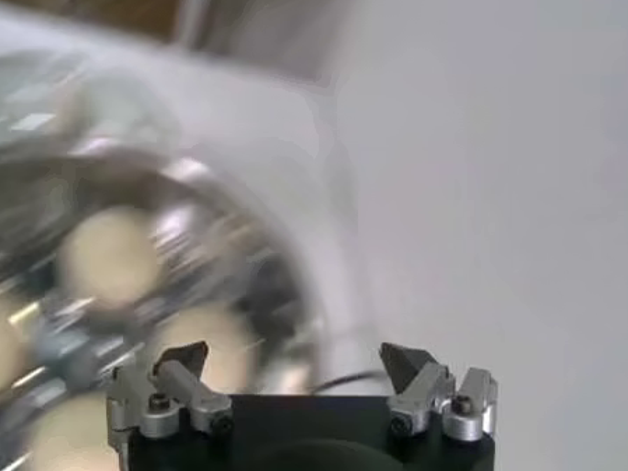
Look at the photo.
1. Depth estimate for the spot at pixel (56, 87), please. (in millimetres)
Roughly 597 mm
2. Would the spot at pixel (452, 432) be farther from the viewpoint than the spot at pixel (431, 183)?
No
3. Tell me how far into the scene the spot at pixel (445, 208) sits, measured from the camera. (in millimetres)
Roughly 521 mm
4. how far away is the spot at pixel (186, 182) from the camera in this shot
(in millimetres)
Roughly 358 mm
